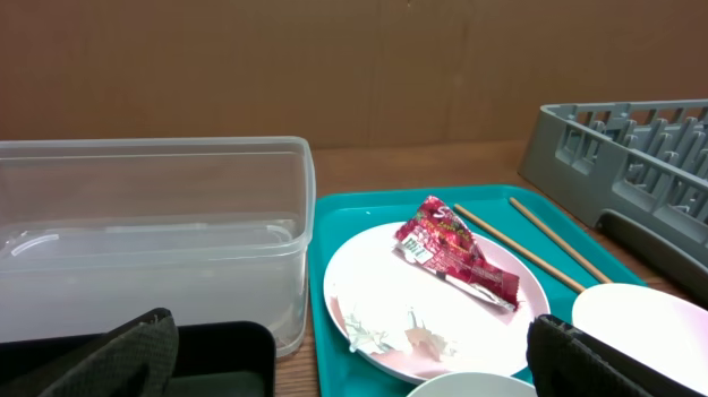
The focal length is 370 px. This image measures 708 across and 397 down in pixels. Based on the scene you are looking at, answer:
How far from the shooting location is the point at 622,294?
27.7 centimetres

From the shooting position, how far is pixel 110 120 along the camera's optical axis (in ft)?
1.759

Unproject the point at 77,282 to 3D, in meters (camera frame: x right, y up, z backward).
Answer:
(-0.166, -0.050, -0.219)

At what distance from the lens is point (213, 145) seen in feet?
1.178

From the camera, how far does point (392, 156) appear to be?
60.0 centimetres

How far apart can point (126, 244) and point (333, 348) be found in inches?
9.60

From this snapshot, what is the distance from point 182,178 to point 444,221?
268mm

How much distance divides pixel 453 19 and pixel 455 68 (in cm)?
7.3

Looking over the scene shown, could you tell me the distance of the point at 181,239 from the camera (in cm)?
38.4

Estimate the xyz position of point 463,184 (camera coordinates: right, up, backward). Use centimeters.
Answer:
(15.6, 1.9, -52.2)

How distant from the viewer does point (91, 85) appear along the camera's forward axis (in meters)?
0.509

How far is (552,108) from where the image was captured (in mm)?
520

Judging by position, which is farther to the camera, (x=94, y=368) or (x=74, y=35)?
(x=74, y=35)

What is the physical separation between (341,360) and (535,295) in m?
0.171

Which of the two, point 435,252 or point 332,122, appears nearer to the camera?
point 435,252

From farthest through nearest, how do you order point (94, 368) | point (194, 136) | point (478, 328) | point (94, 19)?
point (194, 136) > point (94, 19) > point (478, 328) > point (94, 368)

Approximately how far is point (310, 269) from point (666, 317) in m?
0.282

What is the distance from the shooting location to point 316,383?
10.13 inches

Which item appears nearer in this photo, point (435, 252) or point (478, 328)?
point (478, 328)

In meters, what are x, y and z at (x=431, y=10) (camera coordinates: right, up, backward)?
(0.113, 0.277, -0.538)

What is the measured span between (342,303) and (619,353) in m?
0.245

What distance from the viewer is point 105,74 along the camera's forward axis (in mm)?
504

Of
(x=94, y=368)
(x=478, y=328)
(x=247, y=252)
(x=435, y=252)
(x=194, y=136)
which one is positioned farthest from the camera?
(x=194, y=136)
